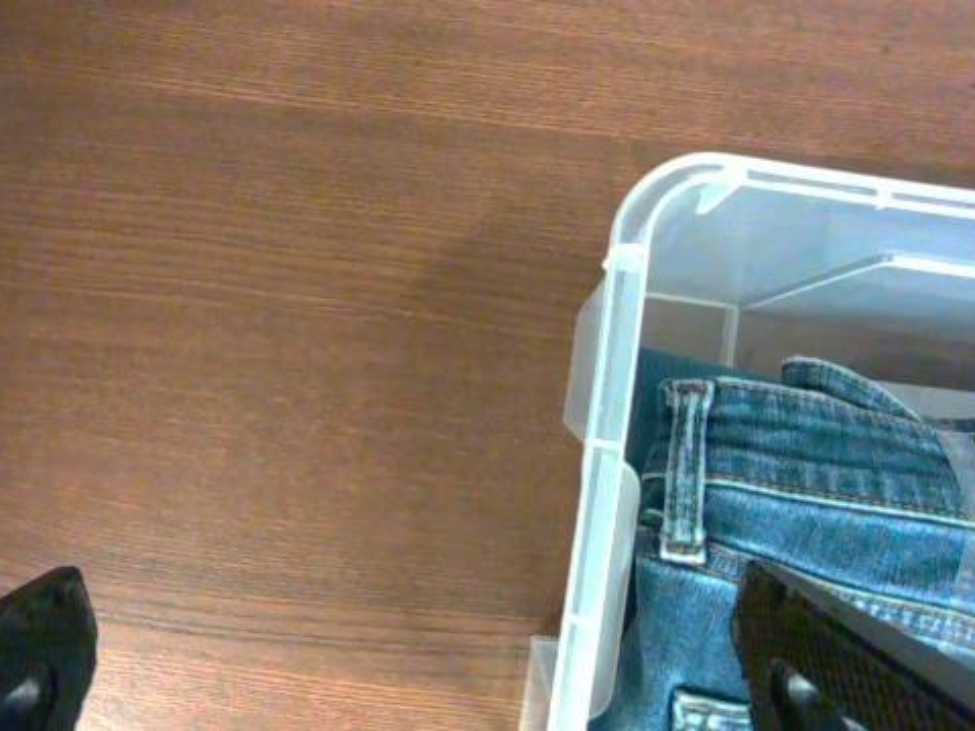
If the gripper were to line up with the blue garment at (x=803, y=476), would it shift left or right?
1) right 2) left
1
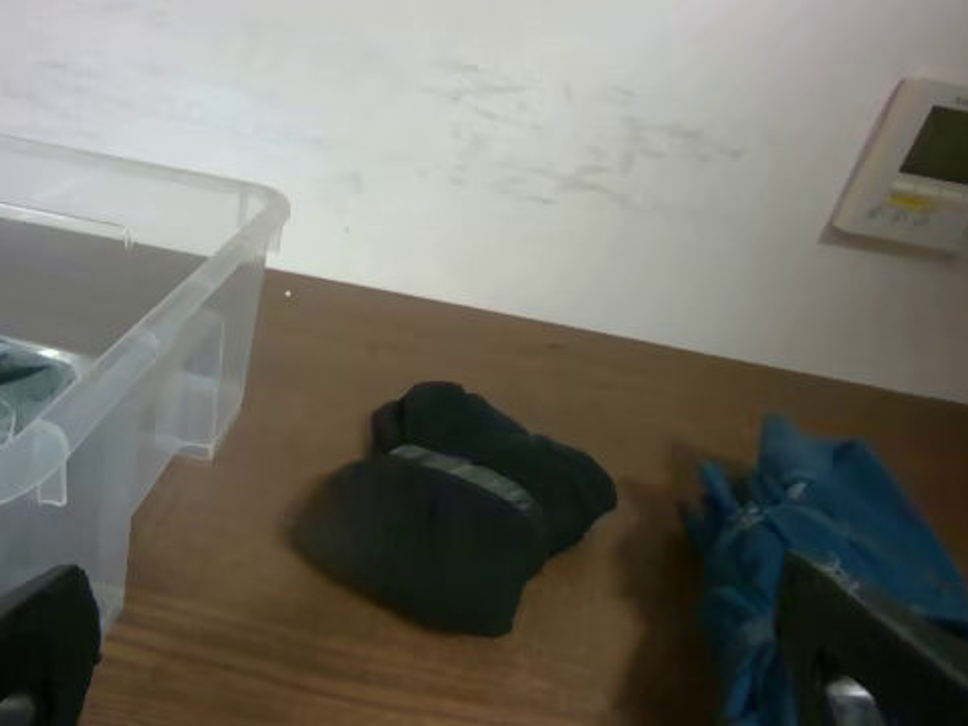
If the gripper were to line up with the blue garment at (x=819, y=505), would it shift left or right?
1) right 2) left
1
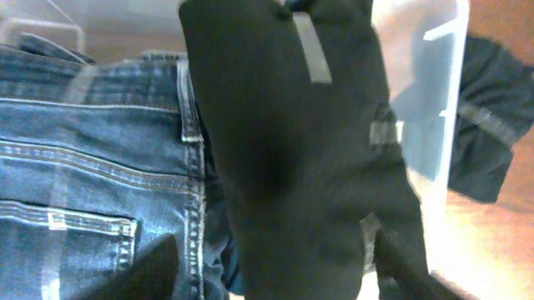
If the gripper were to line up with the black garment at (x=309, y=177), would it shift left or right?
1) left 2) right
2
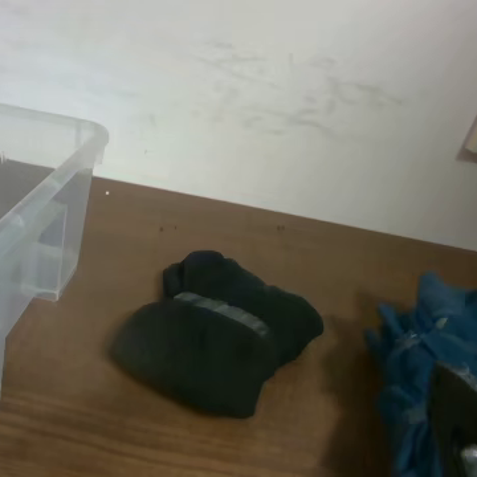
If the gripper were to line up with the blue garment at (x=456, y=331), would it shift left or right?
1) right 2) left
1
